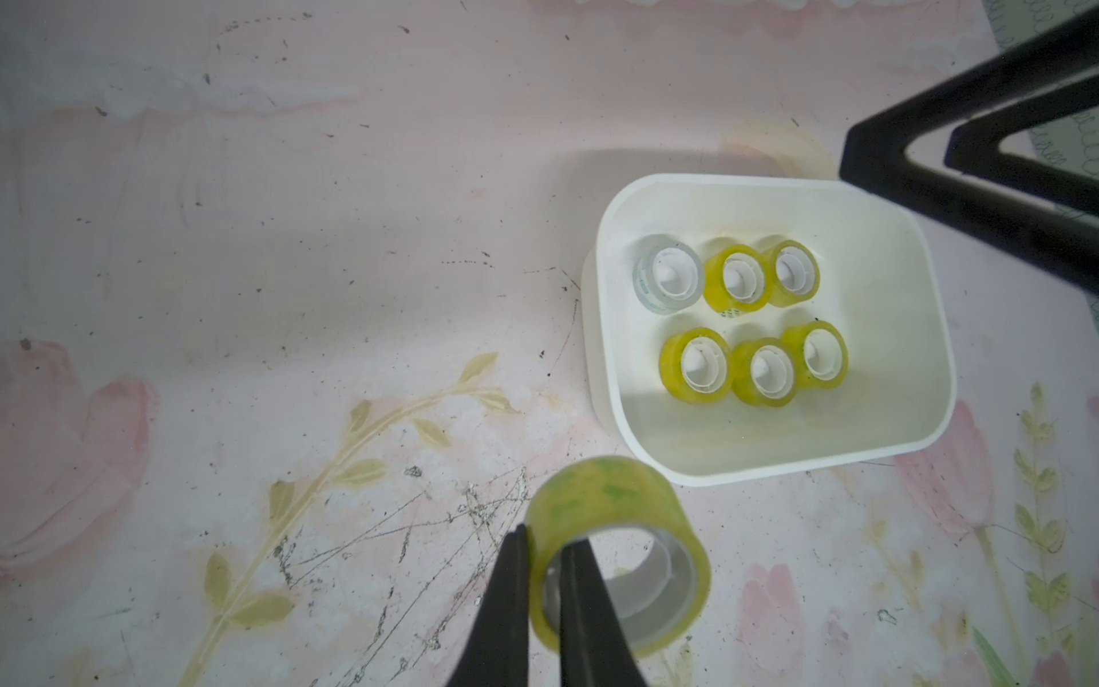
- Quick check: width of the yellow roll near column 696, row 351?
- Somewhere near 1.9 inches.
- From where this photo was taken, how far away is the yellow roll near column 696, row 351?
- Depth: 11.2 inches.
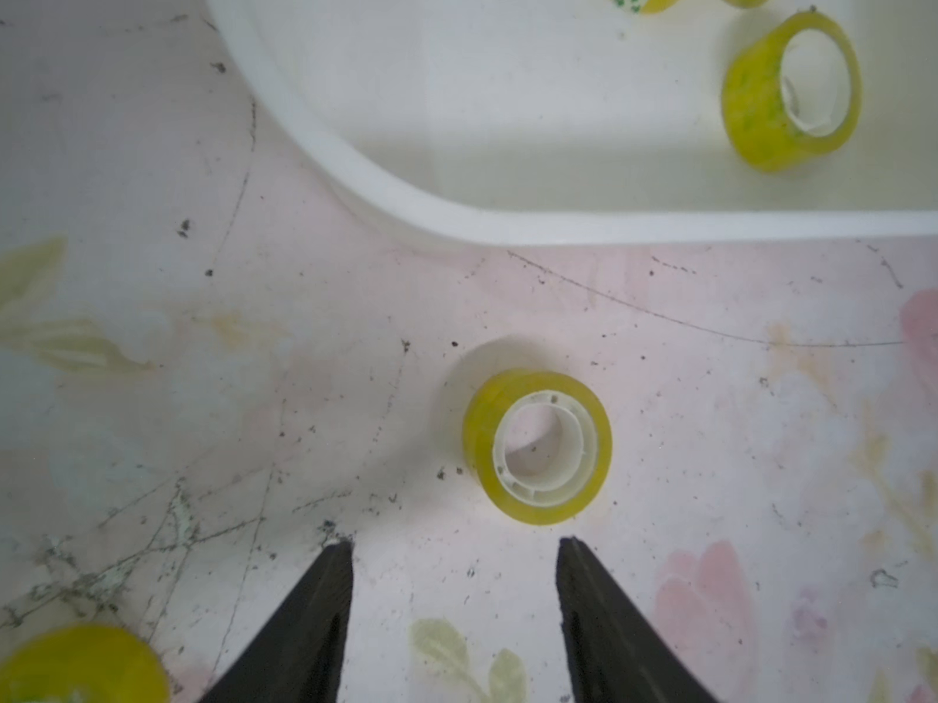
- From where this photo was taken, how far away is the yellow roll near column 541, row 499?
- Depth: 5.0 inches.
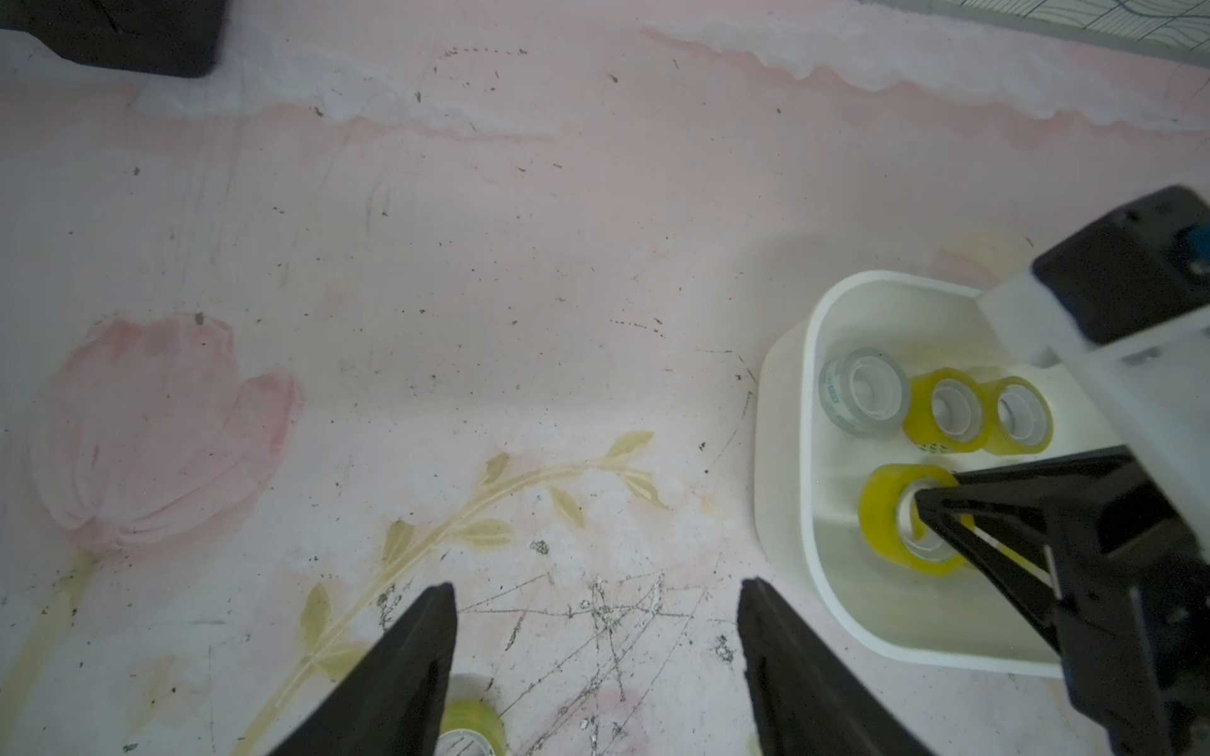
- From where this photo was taken, how far away is the yellow roll near column 947, row 426?
- Depth: 10.3 inches.
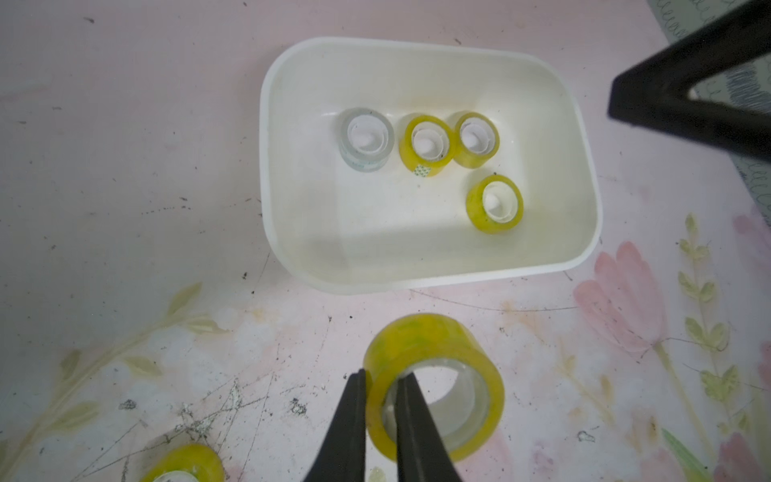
- From where this photo was taken, how far away is the yellow roll near column 429, row 137?
- Depth: 10.2 inches.
